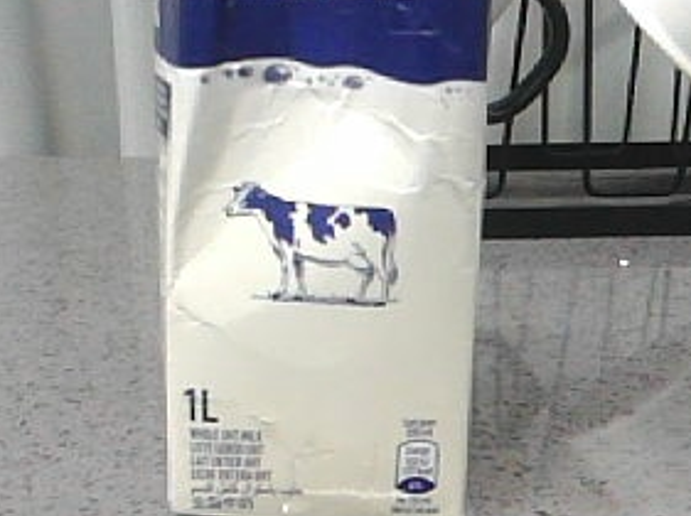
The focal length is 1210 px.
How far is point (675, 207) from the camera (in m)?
0.54
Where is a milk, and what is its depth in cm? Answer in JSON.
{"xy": [320, 43], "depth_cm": 25.2}
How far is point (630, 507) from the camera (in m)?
0.31
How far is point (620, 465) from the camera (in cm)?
33.5
